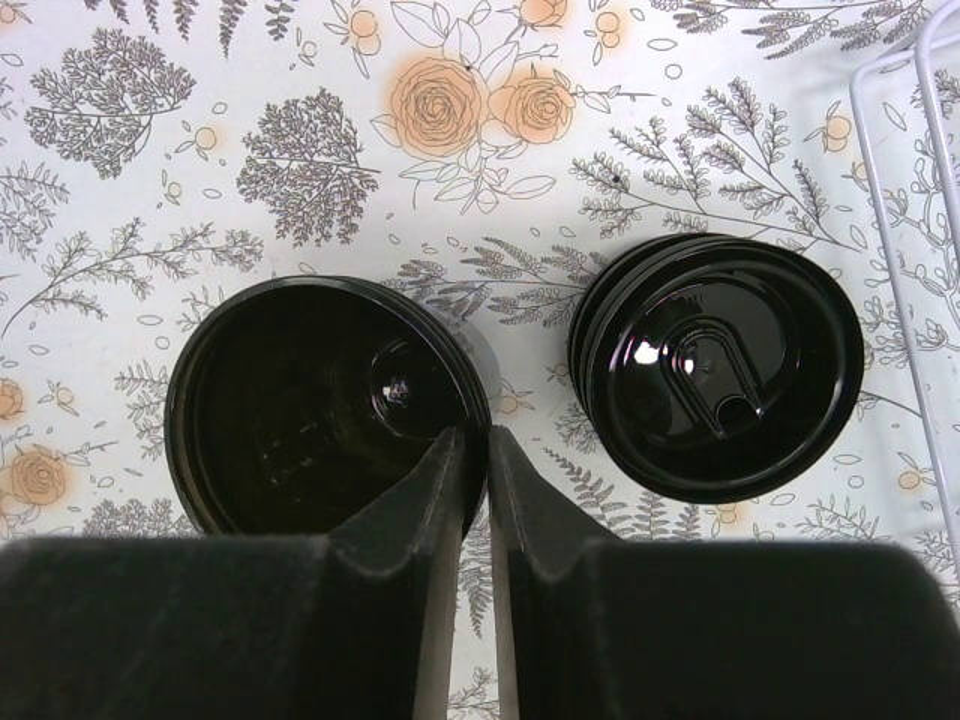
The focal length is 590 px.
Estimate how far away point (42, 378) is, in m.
0.27
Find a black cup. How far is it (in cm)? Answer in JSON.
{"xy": [315, 386], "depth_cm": 20.0}
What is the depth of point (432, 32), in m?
0.23
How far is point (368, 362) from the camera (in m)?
0.21
